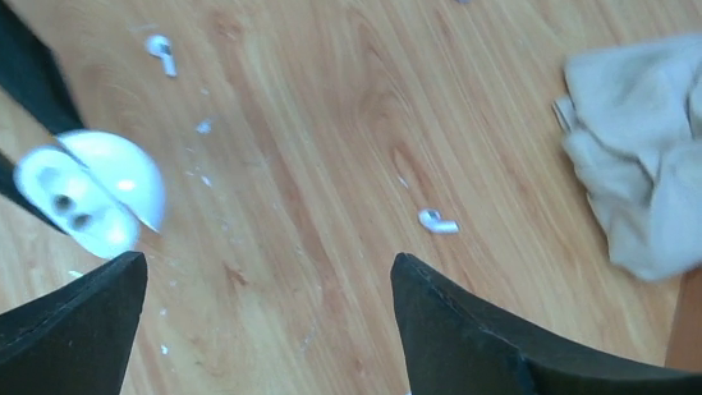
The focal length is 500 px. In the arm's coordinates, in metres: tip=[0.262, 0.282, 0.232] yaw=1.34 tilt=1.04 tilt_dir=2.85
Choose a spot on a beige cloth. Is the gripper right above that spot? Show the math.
Beige cloth: pixel (629, 114)
Going straight down, the gripper lands at: (245, 278)
Gap right in the image ~ 0.293 m
Gap up in the image ~ 0.127 m
Image right, in the arm's axes = (cos(yaw), sin(yaw)) = (cos(1.34), sin(1.34)) = (0.229, 0.973)
Image up, in the arm's axes = (-sin(yaw), cos(yaw)) = (-0.973, 0.229)
Move = gap right * image right + gap up * image up = 0.293 * (0.229, 0.973) + 0.127 * (-0.973, 0.229) = (-0.056, 0.314) m
Target = tip + move = (0.262, 0.282) + (-0.056, 0.314) = (0.206, 0.596) m
Length of the move = sqrt((-0.056)**2 + 0.314**2) = 0.319 m
Lined up (within 0.02 m)? 0.319 >= 0.02, so no
